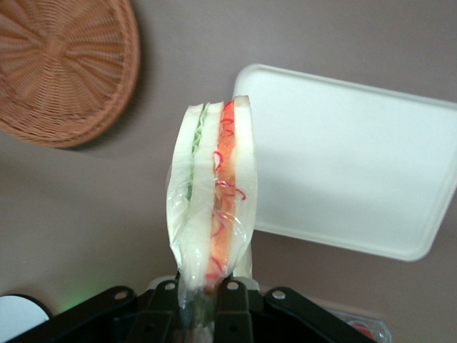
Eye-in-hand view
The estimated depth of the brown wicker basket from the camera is 43.8 cm.
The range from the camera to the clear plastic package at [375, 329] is 51.3 cm.
